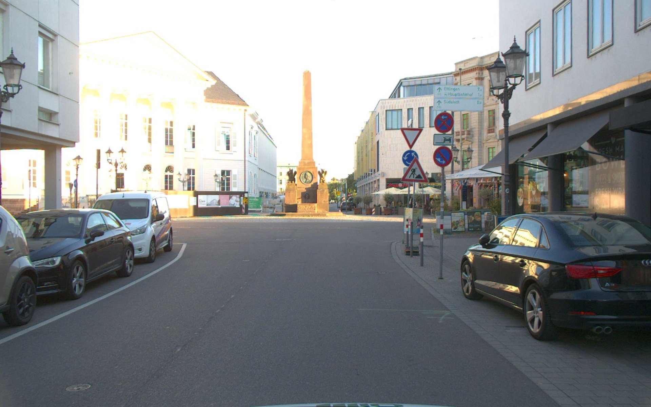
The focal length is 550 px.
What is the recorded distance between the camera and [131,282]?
35.5ft

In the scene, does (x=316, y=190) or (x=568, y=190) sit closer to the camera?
(x=568, y=190)

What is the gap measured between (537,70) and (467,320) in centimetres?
1421

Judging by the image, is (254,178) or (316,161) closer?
(316,161)

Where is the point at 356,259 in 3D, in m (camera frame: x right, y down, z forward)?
(0.68, 1.51, 14.65)

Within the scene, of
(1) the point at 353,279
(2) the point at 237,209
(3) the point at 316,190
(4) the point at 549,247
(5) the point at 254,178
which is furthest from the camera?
(5) the point at 254,178

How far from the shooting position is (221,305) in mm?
8246

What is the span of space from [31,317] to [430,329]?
202 inches

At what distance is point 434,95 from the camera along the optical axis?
225ft

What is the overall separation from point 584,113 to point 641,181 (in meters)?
3.36

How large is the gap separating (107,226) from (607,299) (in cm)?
884

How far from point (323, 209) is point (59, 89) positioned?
26.5m

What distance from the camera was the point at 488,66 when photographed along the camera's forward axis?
38.4ft

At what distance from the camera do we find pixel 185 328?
6642mm

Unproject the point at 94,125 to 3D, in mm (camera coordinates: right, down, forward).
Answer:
(-24422, -7350, 56519)

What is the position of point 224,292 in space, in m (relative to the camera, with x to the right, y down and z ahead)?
(-1.79, 1.49, 9.25)

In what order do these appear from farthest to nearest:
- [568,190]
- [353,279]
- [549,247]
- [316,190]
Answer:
[316,190]
[568,190]
[353,279]
[549,247]

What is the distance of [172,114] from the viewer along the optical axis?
64.7m

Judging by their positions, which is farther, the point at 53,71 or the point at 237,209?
the point at 237,209

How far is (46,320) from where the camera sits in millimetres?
7342

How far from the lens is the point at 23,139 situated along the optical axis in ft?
61.4

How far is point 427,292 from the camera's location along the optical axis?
372 inches

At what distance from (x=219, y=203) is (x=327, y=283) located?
49918 millimetres
